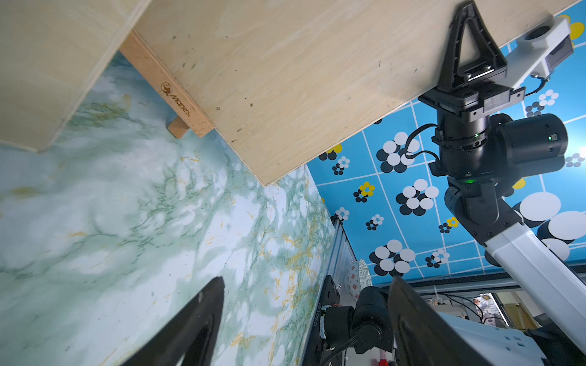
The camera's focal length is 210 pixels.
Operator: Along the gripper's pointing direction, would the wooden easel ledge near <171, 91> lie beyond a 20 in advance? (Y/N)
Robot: N.
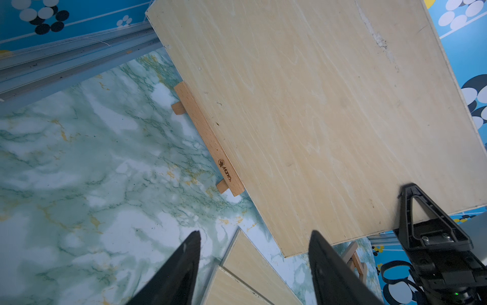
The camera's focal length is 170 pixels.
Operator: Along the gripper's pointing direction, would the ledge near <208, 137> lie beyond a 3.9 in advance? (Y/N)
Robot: Y.
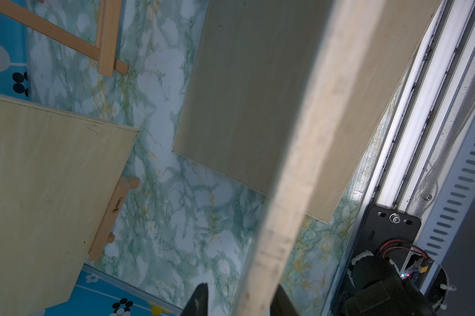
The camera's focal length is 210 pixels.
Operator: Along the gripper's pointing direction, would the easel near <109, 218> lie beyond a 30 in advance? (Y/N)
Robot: N.
